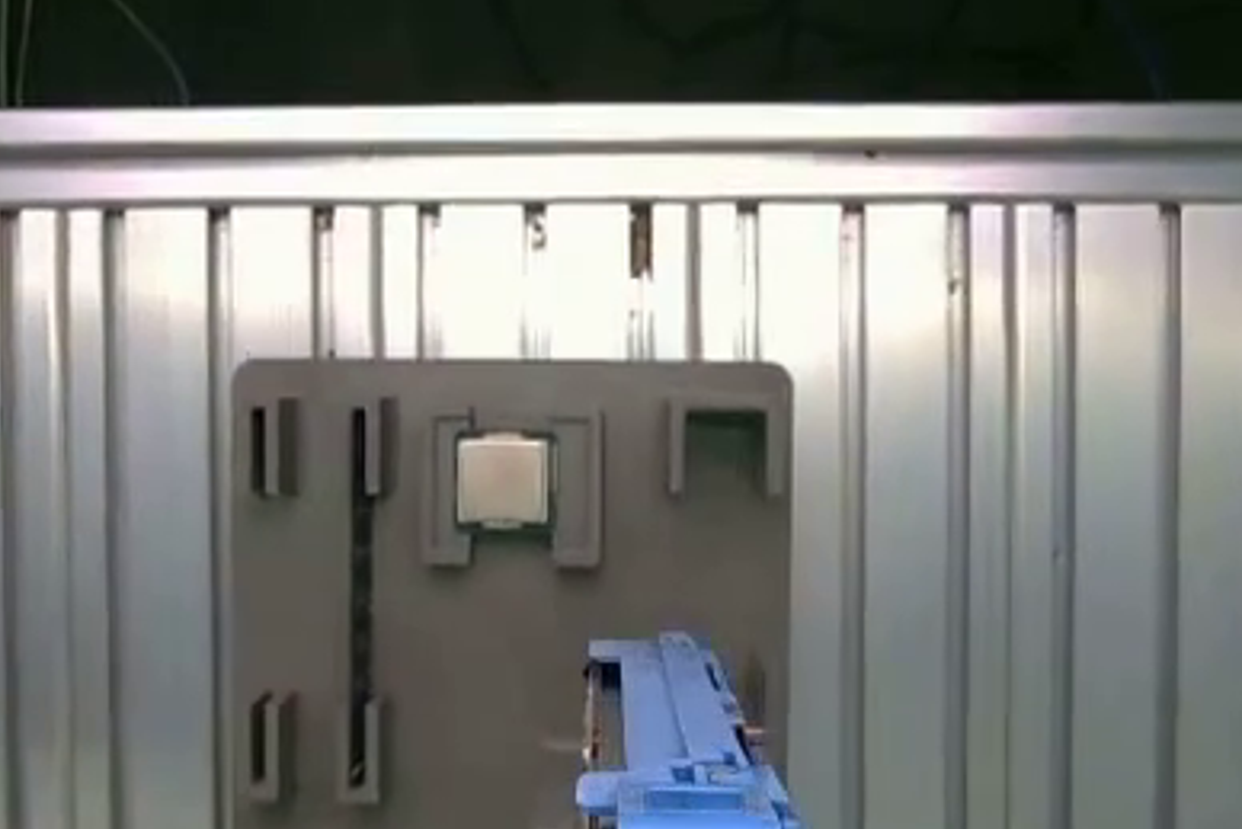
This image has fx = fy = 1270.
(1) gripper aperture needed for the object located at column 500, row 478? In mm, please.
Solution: roughly 35 mm
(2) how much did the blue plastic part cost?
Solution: Can't tell from a photo.
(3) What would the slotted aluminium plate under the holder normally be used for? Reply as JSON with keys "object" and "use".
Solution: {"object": "slotted aluminium plate", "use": "work surface for mounting or clamping parts and fixtures"}
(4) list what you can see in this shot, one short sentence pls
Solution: A blue plastic part, a grey moulded holder with a small pale square piece in it, a grooved metal plate, and some thin wires against a dark background.
